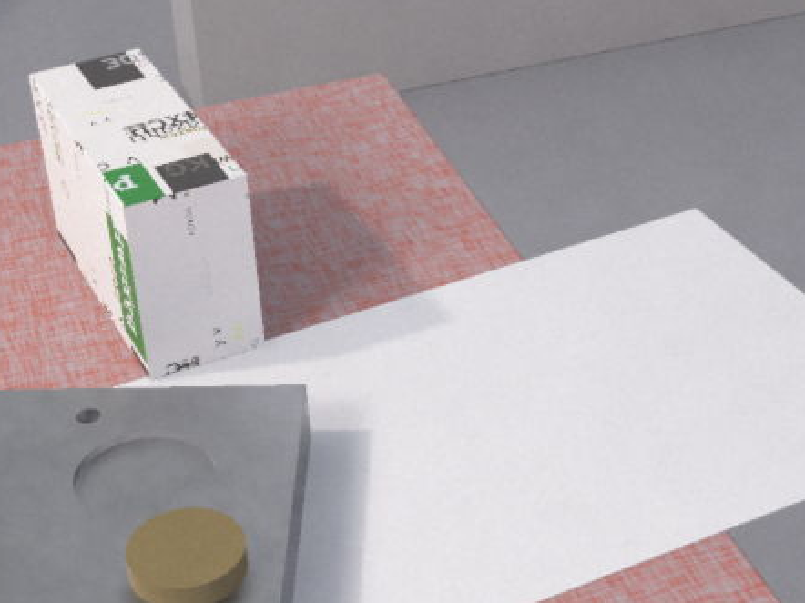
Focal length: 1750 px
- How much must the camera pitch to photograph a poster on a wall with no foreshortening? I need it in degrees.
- 34 degrees
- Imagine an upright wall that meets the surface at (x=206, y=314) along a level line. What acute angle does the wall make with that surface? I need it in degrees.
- 0 degrees
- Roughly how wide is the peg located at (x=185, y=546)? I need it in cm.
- 4 centimetres
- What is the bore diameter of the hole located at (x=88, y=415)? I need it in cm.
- 1 centimetre
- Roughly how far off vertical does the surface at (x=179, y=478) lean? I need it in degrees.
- 90 degrees
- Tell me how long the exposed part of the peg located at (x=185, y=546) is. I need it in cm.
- 1 centimetre
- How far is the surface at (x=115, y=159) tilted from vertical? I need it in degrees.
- 90 degrees
